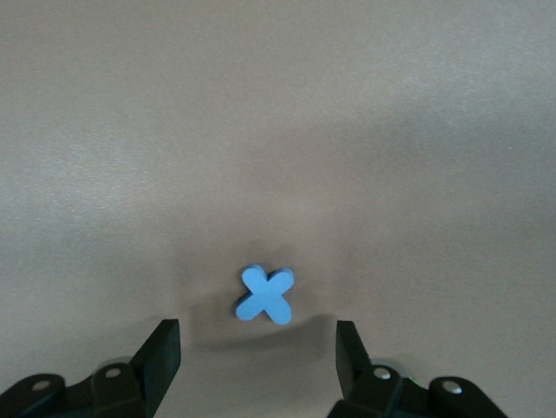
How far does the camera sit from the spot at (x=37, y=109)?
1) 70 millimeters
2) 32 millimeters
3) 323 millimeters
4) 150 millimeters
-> 4
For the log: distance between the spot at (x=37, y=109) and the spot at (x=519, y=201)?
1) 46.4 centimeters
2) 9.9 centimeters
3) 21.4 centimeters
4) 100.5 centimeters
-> 3
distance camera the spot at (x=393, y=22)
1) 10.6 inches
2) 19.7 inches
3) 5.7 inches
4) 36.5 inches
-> 3
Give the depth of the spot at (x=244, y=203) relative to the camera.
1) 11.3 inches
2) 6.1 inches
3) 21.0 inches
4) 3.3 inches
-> 2
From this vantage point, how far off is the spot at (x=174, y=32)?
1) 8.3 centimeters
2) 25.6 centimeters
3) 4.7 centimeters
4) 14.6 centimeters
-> 4
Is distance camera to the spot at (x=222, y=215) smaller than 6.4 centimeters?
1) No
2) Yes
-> 1
